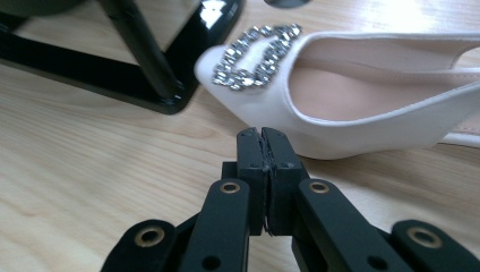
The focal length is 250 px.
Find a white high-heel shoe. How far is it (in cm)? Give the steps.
Position in the image: (360, 93)
Opposite edges: (337, 33), (337, 158)
Apparent span = 158 - 33 = 125 px
Physical span ~ 7.5 cm
Depth = focal length * physical span / apparent span = 250 * 7.5 / 125 = 15.0 cm
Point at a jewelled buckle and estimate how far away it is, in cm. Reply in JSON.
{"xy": [233, 77], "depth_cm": 14.0}
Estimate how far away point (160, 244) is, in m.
0.05
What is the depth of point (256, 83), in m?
0.13
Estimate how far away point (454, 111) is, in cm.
9.2
